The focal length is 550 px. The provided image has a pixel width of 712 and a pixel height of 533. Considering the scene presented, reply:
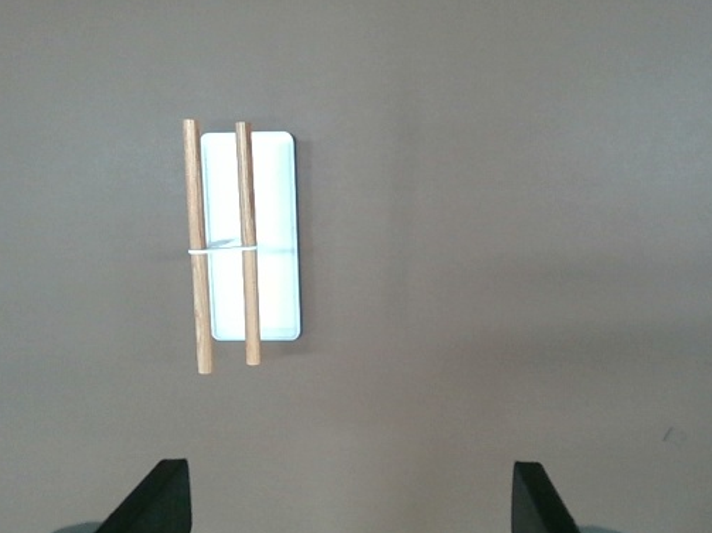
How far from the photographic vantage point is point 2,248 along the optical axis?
67.4 cm

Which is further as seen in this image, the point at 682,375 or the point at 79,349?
the point at 79,349

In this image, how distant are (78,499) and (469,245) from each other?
58.4 centimetres

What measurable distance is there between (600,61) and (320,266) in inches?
15.33

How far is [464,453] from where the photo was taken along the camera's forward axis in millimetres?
655

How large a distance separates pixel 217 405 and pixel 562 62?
56.6cm

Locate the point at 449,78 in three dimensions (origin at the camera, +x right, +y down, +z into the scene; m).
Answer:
(0.105, -0.210, 0.615)

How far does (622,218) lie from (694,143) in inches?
4.49

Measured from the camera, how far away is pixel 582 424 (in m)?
0.640

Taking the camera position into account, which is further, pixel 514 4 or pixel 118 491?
pixel 118 491

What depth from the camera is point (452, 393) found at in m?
0.649

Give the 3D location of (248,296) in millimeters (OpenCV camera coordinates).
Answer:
(-106, 30, 549)

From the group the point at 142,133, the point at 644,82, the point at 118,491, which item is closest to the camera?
the point at 644,82

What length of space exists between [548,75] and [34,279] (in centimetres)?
64.5

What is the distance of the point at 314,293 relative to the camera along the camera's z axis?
2.133ft

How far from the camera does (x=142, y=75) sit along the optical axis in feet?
2.103

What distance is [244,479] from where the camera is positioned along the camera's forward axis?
68.0 centimetres

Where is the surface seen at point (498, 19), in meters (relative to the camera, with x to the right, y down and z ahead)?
(0.158, -0.273, 0.604)

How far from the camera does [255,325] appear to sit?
558 mm

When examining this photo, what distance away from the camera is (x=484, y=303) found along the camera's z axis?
63.5cm

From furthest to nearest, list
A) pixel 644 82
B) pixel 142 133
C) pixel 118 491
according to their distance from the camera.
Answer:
pixel 118 491
pixel 142 133
pixel 644 82

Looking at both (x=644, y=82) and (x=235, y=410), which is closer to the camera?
(x=644, y=82)

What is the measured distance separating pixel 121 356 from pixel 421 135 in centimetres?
44.6
